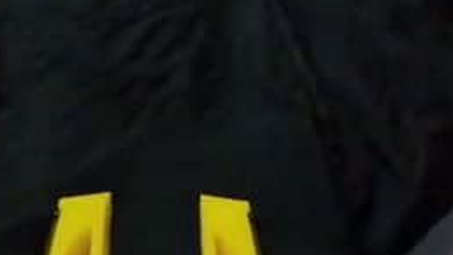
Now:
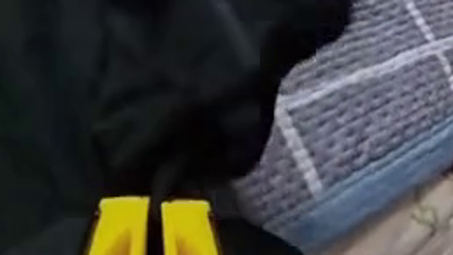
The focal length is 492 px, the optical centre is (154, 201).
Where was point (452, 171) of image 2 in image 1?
out of view
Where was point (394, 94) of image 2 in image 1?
out of view
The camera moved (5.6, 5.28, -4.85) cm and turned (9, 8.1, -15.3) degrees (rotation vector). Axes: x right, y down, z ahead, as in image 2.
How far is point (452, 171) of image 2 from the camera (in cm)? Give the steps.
Match in image 1: out of view, so can't triangulate
Estimated depth ≈ 37.1 cm
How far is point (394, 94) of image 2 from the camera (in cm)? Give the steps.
Match in image 1: out of view, so can't triangulate
Estimated depth ≈ 36.7 cm
